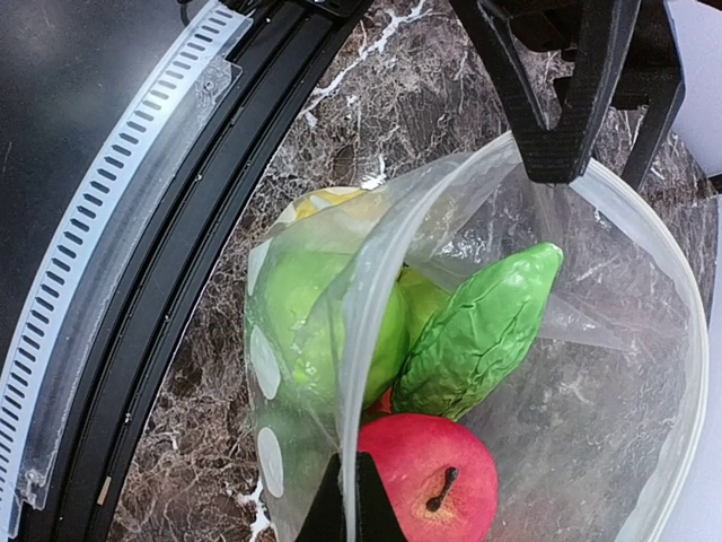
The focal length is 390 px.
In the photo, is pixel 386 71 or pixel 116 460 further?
pixel 386 71

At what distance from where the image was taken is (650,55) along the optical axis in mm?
111

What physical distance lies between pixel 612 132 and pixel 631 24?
44.4cm

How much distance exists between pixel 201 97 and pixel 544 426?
1.427 ft

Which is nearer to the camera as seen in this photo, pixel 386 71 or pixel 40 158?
pixel 40 158

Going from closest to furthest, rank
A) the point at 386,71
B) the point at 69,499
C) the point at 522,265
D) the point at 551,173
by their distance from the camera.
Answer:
the point at 551,173, the point at 522,265, the point at 69,499, the point at 386,71

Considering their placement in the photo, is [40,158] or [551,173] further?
[40,158]

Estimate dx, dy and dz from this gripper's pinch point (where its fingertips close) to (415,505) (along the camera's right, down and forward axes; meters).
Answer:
(0.023, 0.032, 0.027)

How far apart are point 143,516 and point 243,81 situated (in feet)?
1.184

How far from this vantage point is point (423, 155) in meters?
0.321

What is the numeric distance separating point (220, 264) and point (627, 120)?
55.1cm

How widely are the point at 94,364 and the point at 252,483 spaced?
0.150 metres

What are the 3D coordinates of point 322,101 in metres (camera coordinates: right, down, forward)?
(-0.024, -0.142, 0.300)

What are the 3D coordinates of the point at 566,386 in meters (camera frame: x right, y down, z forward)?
(0.225, 0.119, 0.347)

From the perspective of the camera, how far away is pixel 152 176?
0.258m

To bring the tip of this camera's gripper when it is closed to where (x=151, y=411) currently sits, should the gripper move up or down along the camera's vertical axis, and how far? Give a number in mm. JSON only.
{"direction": "down", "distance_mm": 51}

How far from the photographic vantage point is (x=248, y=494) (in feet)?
0.848

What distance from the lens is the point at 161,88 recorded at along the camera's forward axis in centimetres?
26.3

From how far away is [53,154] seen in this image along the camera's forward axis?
235 millimetres

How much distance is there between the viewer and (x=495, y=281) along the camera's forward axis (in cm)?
13.1

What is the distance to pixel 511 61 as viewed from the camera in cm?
9.6

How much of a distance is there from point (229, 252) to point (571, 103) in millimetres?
239

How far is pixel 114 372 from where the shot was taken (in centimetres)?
24.2

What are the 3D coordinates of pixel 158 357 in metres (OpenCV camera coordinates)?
(-0.139, 0.062, 0.251)

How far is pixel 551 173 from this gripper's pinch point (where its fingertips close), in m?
0.096

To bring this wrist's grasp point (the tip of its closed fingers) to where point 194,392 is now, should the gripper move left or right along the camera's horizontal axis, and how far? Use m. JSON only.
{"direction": "left", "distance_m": 0.114}

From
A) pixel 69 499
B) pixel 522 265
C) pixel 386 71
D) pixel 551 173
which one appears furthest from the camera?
pixel 386 71
